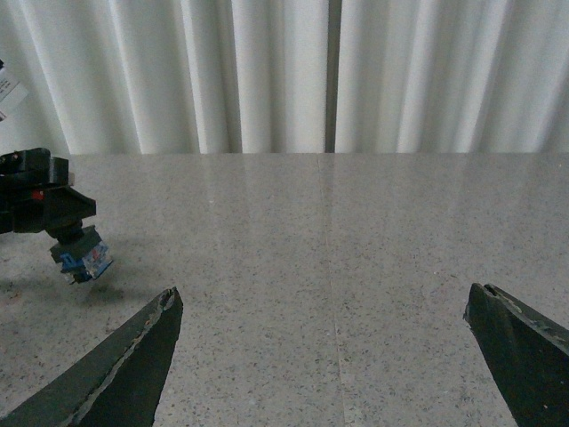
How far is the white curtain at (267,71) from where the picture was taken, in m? That's 0.614 metres.
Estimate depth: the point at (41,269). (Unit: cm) Around 36.9 centimetres.
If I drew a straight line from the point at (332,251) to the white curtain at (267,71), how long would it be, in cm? ~37.5 centimetres
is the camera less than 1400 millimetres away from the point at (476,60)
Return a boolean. true
